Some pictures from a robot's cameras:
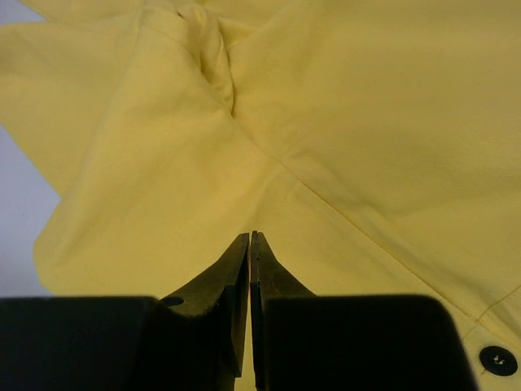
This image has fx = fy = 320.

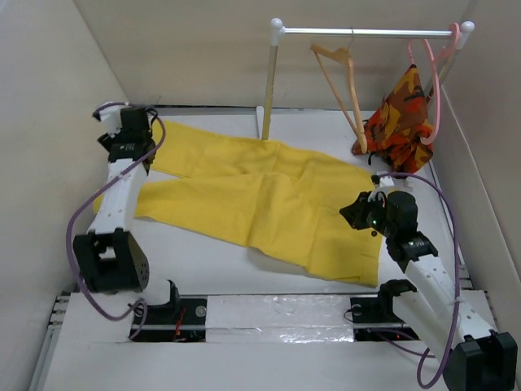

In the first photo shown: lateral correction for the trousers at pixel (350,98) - Right.
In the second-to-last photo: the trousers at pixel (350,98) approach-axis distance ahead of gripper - 148 mm.
